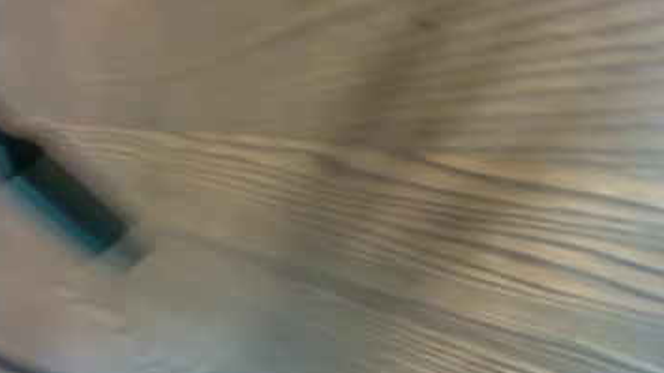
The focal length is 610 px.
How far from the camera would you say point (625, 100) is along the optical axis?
220mm

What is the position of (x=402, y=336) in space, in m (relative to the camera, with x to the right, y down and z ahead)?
(0.036, 0.076, 0.302)

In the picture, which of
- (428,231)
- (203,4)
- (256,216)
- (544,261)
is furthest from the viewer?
(203,4)

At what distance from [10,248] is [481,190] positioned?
66.6 cm

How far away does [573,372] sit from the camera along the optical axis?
0.773 feet

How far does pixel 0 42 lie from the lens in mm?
760

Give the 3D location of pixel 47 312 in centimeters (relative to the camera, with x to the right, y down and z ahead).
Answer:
(-29.7, 13.3, 66.7)

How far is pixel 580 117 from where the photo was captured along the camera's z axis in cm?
23.3

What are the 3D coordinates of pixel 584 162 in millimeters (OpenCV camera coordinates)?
(100, -10, 232)

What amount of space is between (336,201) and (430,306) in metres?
0.081

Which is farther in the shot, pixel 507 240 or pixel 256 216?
pixel 256 216

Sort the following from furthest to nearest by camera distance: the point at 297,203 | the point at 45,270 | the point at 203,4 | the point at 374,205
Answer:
the point at 45,270 → the point at 203,4 → the point at 297,203 → the point at 374,205

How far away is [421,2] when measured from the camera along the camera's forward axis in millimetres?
292

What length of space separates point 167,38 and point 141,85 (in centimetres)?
5.2

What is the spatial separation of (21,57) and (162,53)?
31.5 cm

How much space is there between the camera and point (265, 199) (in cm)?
38.4

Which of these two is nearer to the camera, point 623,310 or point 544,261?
point 623,310

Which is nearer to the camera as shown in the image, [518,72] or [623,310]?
[623,310]

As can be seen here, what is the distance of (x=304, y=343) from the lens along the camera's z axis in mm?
358

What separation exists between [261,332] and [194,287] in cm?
8.2

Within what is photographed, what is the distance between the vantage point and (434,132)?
287 mm

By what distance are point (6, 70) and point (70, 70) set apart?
0.188 meters

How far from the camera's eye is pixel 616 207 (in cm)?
22.3
